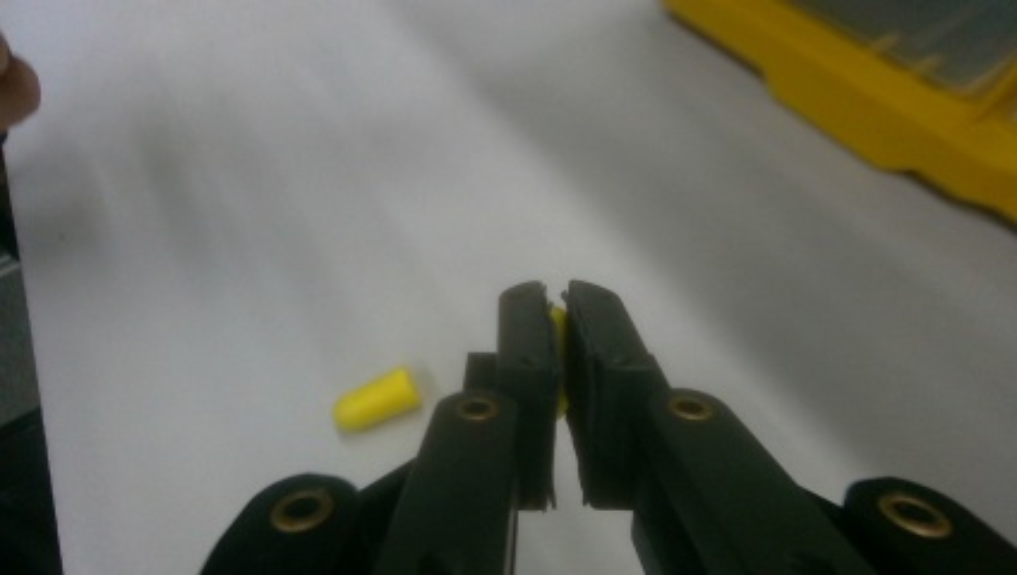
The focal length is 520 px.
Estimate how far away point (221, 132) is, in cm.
22.0
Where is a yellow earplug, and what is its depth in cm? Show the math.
Pixel: (387, 396)
Endpoints: (336, 423), (413, 384)
Apparent size = √((413 − 336)² + (423 − 384)²) = 86 px
Physical size ≈ 2.5 cm
Depth = focal length × physical size / apparent size = 520 × 2.5 / 86 = 15.1 cm
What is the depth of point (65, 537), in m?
0.144
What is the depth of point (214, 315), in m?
0.175
